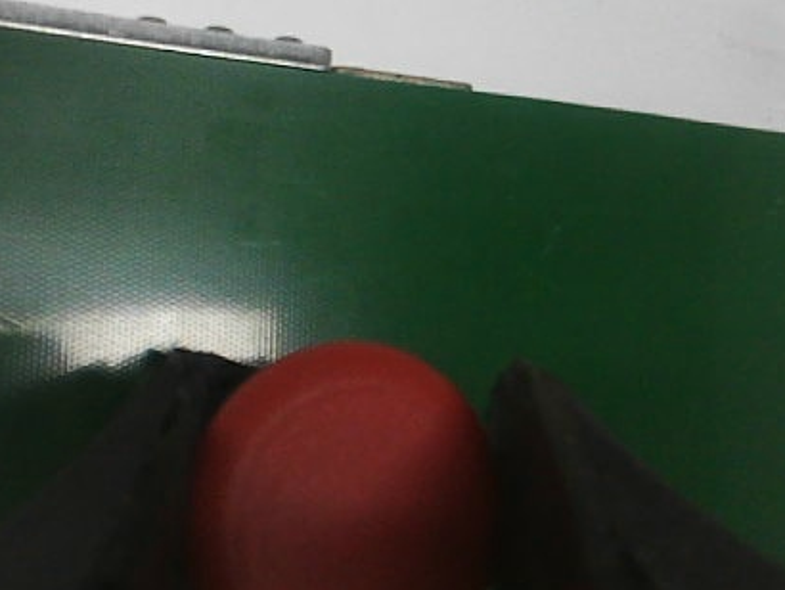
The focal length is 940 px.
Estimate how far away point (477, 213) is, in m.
0.20
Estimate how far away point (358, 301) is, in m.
0.18
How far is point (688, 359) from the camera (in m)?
0.21
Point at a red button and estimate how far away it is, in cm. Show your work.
Position in the image: (341, 491)
Endpoints: (190, 521), (491, 521)
Size in pixels = 491 − 190 = 301 px
True size ≈ 3.6 cm
Depth = focal length × true size / size in pixels = 940 × 3.6 / 301 = 11.2 cm
